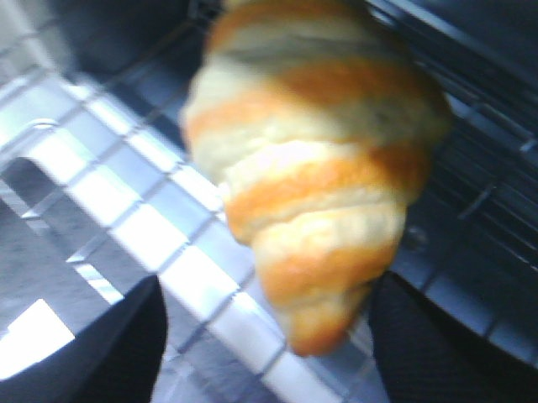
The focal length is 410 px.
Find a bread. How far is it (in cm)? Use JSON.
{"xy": [314, 122], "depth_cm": 11.2}
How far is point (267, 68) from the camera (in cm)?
11.4
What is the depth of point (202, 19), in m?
0.24
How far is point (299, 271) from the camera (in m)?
0.12
